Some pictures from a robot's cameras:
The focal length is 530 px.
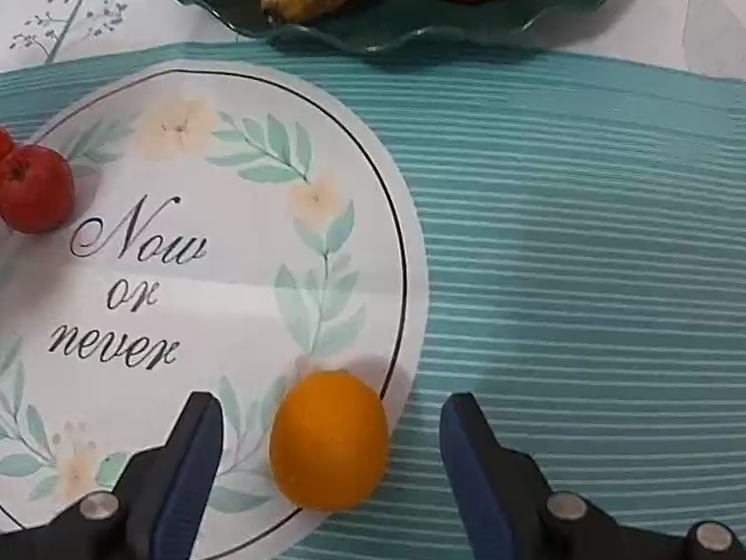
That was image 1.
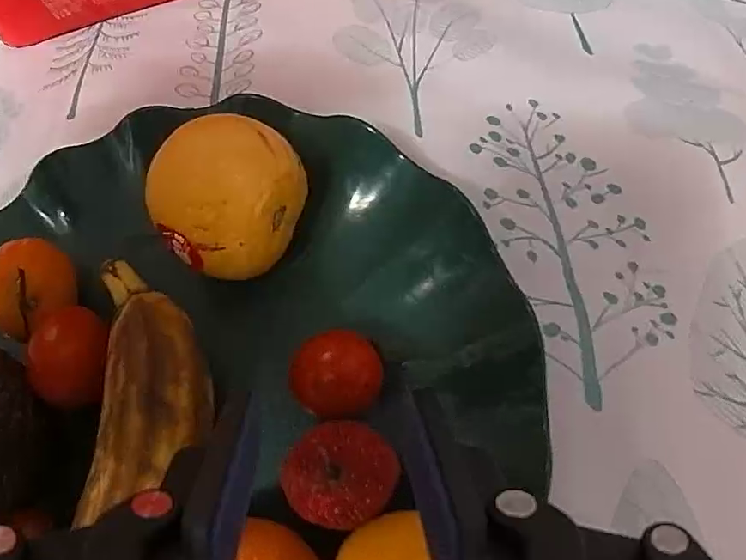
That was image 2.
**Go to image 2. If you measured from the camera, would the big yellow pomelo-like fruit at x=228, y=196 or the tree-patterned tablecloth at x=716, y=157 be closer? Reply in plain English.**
The big yellow pomelo-like fruit, by the look of it.

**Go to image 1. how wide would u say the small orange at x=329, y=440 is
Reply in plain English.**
Looks like 30 millimeters.

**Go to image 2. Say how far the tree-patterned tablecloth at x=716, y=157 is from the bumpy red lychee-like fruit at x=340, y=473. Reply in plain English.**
Straight line: 209 millimeters.

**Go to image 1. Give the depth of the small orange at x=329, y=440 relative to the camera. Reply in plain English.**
119 millimeters or so.

